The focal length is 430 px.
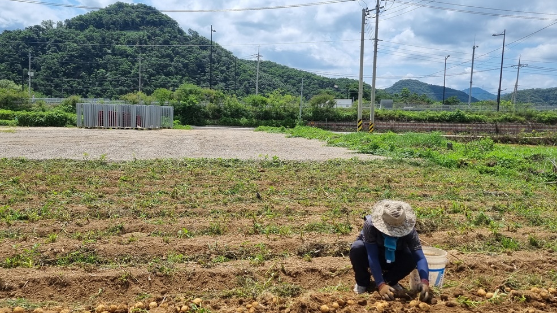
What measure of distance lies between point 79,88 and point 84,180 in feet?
203

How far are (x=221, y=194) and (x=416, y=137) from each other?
1531 cm

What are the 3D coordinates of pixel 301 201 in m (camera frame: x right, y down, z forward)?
(0.40, 0.79, 7.50)

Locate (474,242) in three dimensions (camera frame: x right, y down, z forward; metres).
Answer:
(2.41, 1.06, 5.39)

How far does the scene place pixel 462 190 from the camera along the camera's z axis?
9246 millimetres

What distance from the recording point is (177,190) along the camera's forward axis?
8050mm

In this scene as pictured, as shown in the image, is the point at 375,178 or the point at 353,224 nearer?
the point at 353,224

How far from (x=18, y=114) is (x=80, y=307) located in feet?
121

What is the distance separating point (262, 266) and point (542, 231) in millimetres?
4150

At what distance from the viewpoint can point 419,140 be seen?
20355 millimetres

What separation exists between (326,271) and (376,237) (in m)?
0.90

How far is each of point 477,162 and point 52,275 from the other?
1290 cm

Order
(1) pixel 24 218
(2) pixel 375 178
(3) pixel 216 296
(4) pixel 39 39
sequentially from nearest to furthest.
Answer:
(3) pixel 216 296
(1) pixel 24 218
(2) pixel 375 178
(4) pixel 39 39

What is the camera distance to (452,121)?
44516mm

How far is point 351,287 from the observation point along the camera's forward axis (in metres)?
3.96

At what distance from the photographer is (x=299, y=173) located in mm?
11175

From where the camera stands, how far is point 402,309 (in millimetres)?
3302

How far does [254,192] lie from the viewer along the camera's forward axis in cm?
817

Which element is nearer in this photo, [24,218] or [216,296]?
[216,296]

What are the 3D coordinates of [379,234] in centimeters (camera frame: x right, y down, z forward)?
(84, 65, 361)

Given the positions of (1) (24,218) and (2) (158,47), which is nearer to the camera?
(1) (24,218)

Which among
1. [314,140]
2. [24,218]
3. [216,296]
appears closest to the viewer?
[216,296]

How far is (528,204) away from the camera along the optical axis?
309 inches
